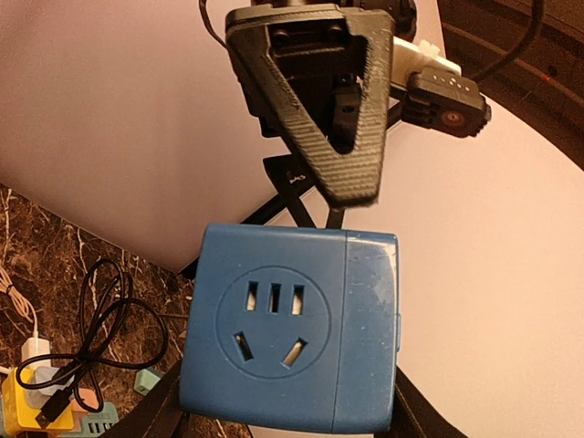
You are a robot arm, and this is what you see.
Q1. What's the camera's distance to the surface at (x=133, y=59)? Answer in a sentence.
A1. I'd estimate 43.0 cm.

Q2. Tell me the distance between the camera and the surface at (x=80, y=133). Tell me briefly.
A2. About 46.7 cm.

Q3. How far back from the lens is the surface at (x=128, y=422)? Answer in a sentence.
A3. That's 5.6 cm.

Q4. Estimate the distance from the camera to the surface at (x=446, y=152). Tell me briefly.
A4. 67.3 cm.

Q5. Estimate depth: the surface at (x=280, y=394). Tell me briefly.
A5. About 7.1 cm.

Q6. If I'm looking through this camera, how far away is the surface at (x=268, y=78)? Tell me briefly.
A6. About 10.3 cm from the camera.

